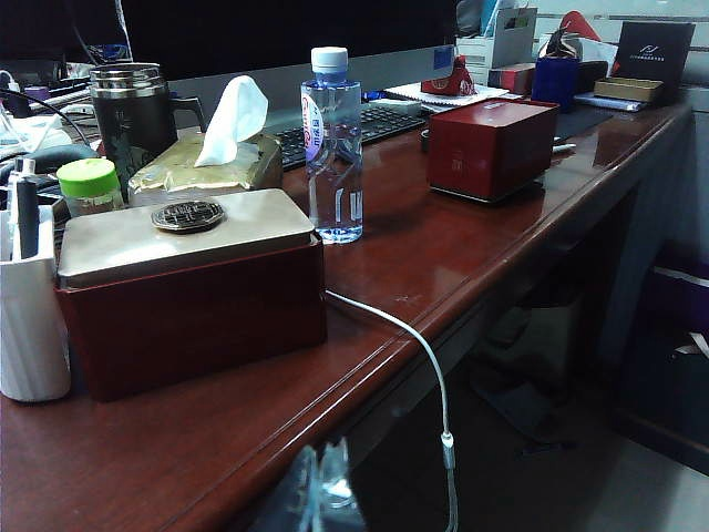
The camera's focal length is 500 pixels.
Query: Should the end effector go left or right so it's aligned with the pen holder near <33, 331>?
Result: left
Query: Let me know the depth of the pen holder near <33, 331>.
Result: 294 millimeters
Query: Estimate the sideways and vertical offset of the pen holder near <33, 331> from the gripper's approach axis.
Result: left: 185 millimeters, down: 106 millimeters
